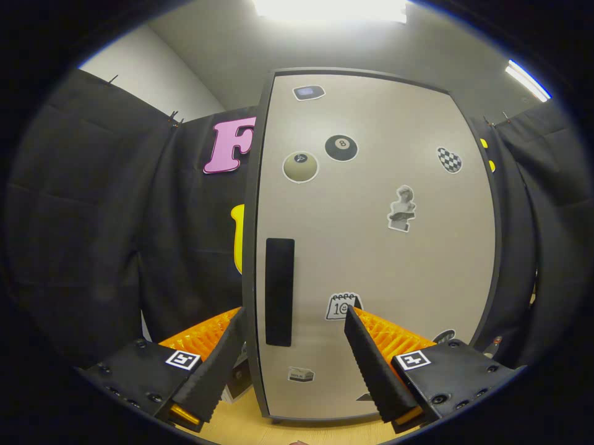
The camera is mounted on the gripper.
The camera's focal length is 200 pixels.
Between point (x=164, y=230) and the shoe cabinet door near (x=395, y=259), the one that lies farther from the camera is point (x=164, y=230).
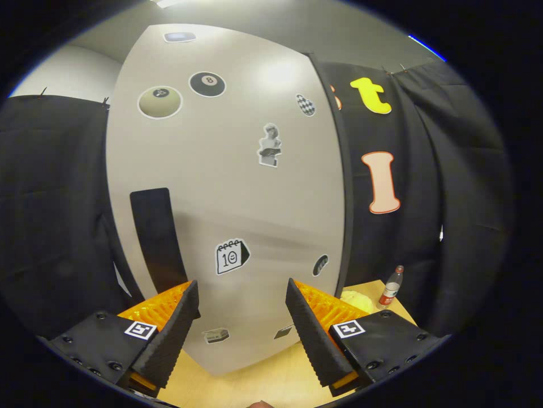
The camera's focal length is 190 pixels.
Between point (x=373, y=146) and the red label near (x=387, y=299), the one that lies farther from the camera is point (x=373, y=146).
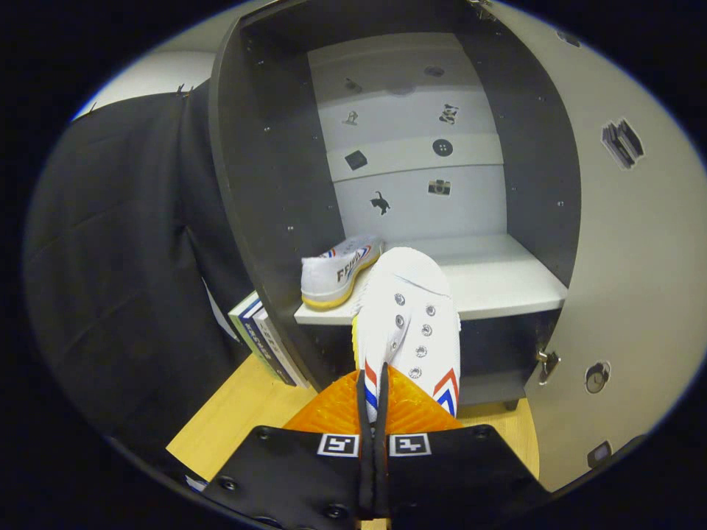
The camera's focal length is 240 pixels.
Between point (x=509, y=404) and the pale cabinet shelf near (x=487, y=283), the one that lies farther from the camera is point (x=509, y=404).
